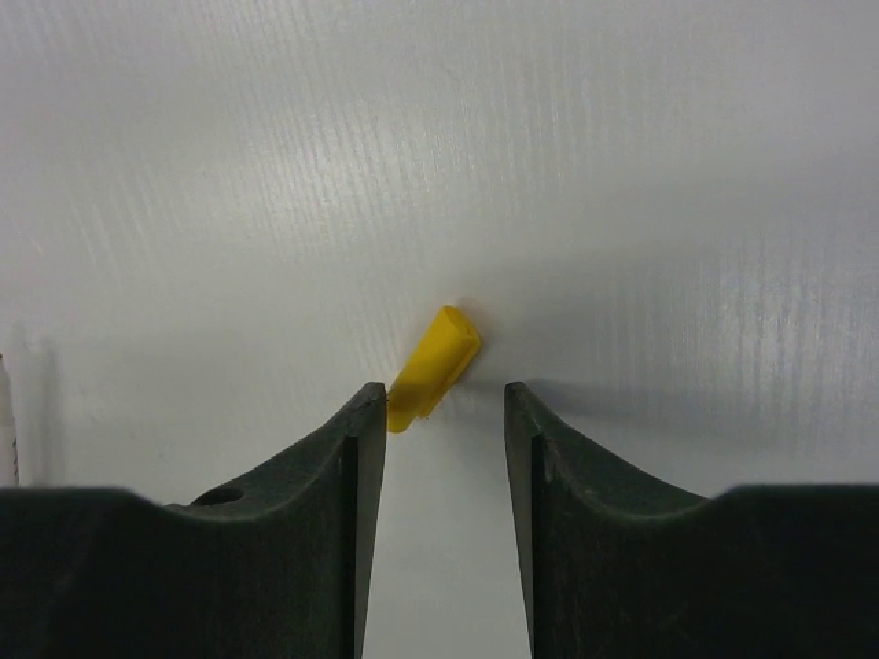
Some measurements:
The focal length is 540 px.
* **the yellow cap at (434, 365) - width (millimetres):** 14
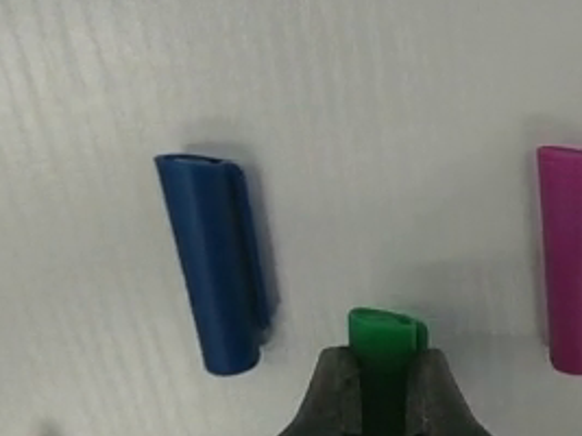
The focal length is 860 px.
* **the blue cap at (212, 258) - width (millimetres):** 17
